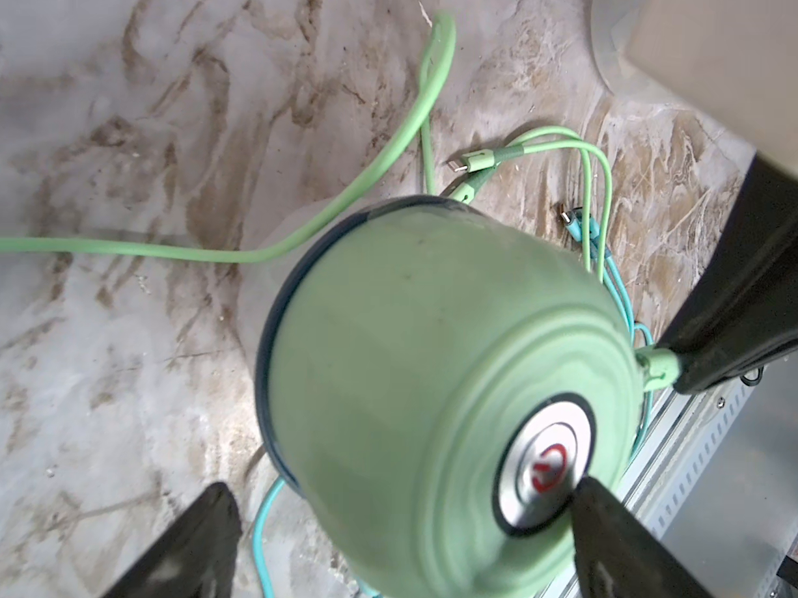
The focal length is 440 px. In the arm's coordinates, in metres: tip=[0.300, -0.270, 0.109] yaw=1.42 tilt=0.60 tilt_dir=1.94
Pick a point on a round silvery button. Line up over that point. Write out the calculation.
Round silvery button: at (539, 457)
Where the gripper would land: (404, 501)
Gap right in the picture ≈ 0.017 m
Gap up in the picture ≈ 0.017 m
Picture right, in the arm's axes = (cos(yaw), sin(yaw)) = (cos(1.42), sin(1.42)) = (0.150, 0.989)
Picture up, in the arm's axes = (-sin(yaw), cos(yaw)) = (-0.989, 0.150)
Move = gap right * picture right + gap up * picture up = 0.017 * (0.150, 0.989) + 0.017 * (-0.989, 0.150) = (-0.014, 0.019) m
Target = tip + move = (0.300, -0.270) + (-0.014, 0.019) = (0.286, -0.251) m
Distance to move = sqrt((-0.014)^2 + 0.019^2) = 0.024 m
Already lined up (within 0.02 m)? 0.024 >= 0.02, so no
